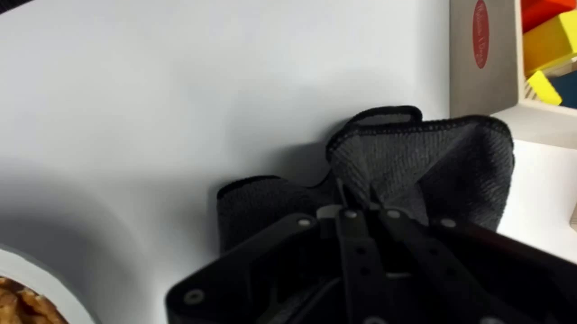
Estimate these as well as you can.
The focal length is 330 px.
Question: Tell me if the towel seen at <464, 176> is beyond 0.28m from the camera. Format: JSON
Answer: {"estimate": false}

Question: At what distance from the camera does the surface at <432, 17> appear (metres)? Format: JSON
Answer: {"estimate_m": 0.274}

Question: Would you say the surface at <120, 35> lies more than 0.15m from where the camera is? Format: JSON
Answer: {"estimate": true}

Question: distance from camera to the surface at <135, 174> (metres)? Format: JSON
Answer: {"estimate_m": 0.204}

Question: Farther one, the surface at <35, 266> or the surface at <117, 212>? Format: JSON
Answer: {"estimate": "surface at <117, 212>"}

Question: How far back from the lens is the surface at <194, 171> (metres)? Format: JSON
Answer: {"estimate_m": 0.213}

